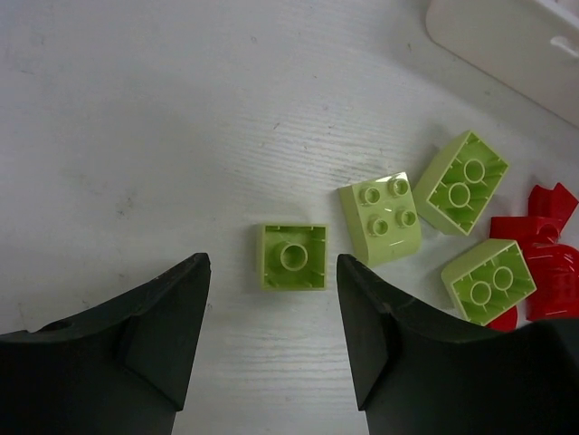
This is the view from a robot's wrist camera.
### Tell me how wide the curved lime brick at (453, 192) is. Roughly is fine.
4 centimetres

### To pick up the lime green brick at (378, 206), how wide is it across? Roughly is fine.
3 centimetres

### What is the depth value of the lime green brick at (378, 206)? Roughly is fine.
18 centimetres

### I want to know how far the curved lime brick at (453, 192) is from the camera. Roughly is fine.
19 centimetres

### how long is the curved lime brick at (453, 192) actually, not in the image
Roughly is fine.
5 centimetres

